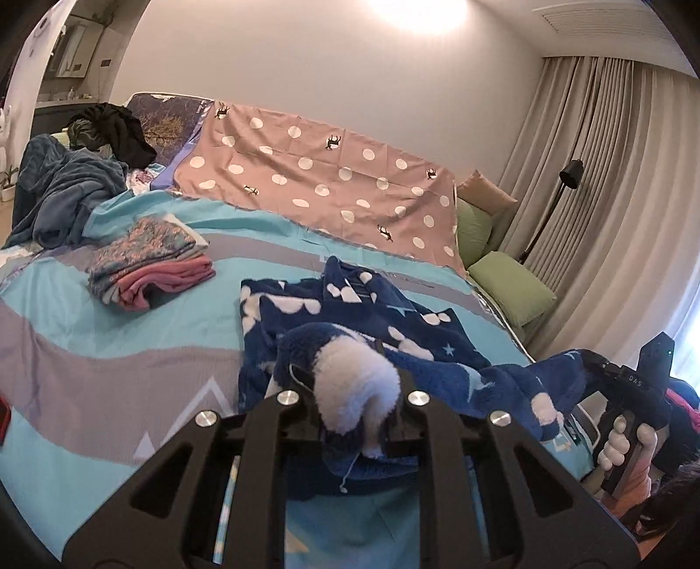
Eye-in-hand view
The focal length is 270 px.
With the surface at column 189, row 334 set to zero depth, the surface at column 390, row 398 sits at -9.6 in.
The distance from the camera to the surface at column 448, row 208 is 57.8 in.
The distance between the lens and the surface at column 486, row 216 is 63.2 in.
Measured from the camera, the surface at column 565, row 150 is 45.9 in away.
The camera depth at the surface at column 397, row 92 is 50.7 in.
